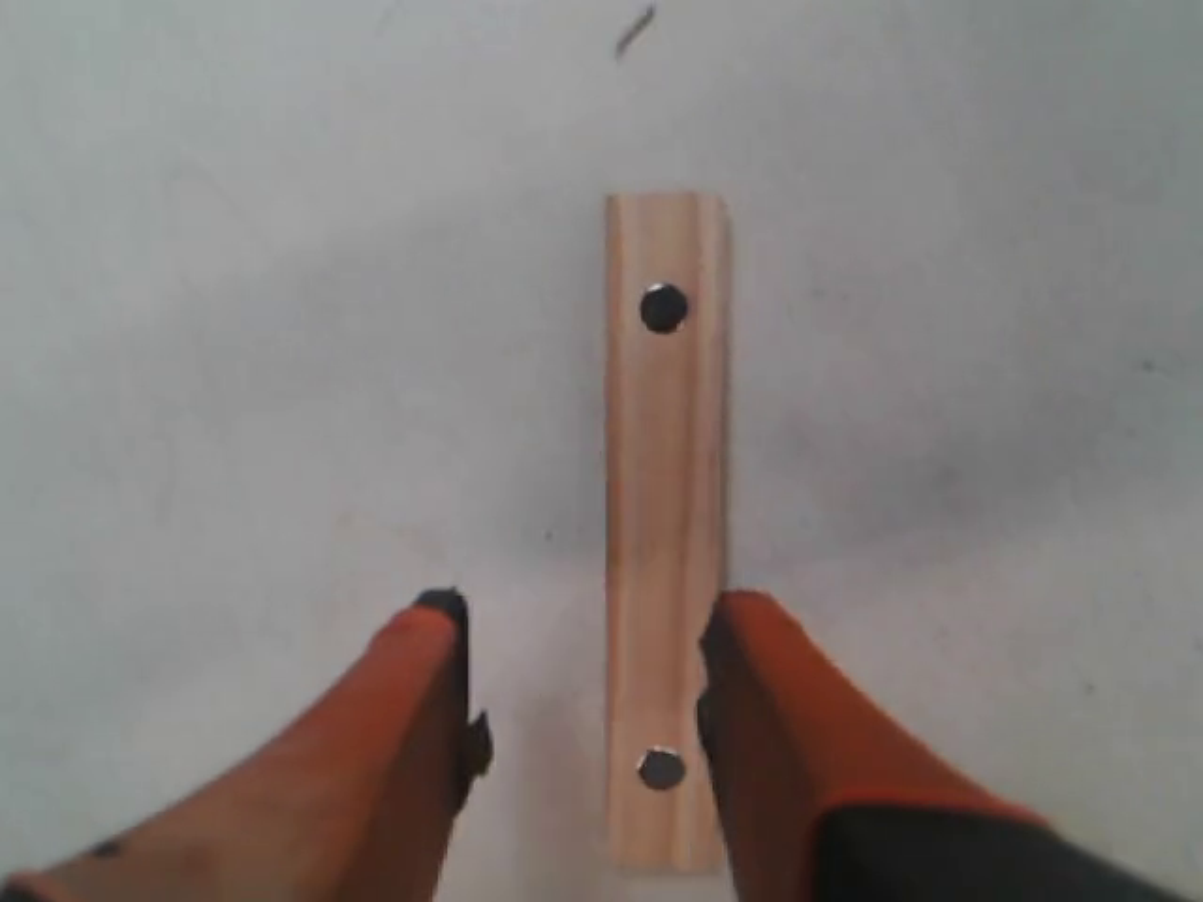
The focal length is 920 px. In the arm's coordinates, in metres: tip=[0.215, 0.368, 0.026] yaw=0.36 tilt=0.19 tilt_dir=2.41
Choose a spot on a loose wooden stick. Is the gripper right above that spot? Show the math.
Loose wooden stick: at (668, 489)
Where the gripper would land: (609, 570)
Offset right in the image ≈ 0.008 m
Offset up in the image ≈ 0.014 m
Image right, in the arm's axes = (cos(yaw), sin(yaw)) = (cos(0.36), sin(0.36)) = (0.936, 0.352)
Image up, in the arm's axes = (-sin(yaw), cos(yaw)) = (-0.352, 0.936)
Move = offset right × image right + offset up × image up = 0.008 × (0.936, 0.352) + 0.014 × (-0.352, 0.936) = (0.003, 0.016) m
New position = tip + move = (0.215, 0.368) + (0.003, 0.016) = (0.218, 0.384) m
Length of the move = √(0.003² + 0.016²) = 0.016 m
Lined up (within 0.02 m)? 0.016 < 0.02, so yes
